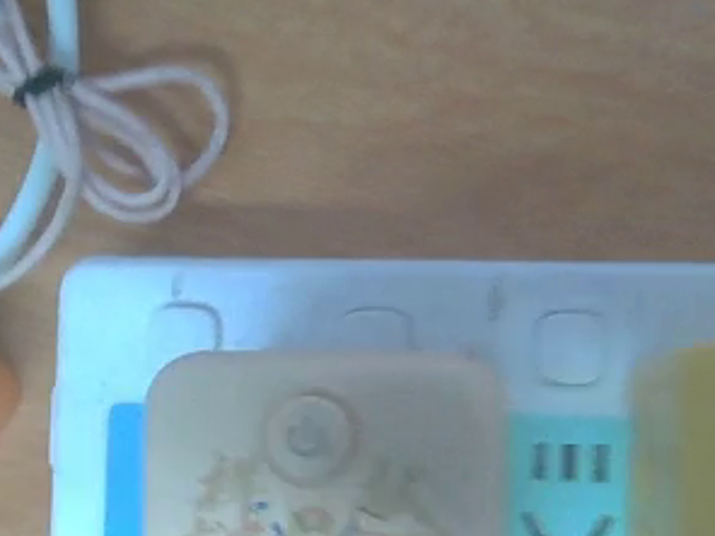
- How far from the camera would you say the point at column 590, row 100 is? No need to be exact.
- 235mm.
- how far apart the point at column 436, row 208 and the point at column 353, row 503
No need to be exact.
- 110mm.
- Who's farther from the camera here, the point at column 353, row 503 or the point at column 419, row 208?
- The point at column 419, row 208.
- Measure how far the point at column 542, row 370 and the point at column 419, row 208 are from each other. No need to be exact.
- 58mm.
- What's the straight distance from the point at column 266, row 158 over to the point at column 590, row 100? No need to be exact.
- 81mm.
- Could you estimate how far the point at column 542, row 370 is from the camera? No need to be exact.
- 198mm.
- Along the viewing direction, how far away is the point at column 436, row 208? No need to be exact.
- 236mm.
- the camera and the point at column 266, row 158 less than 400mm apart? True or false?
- True.
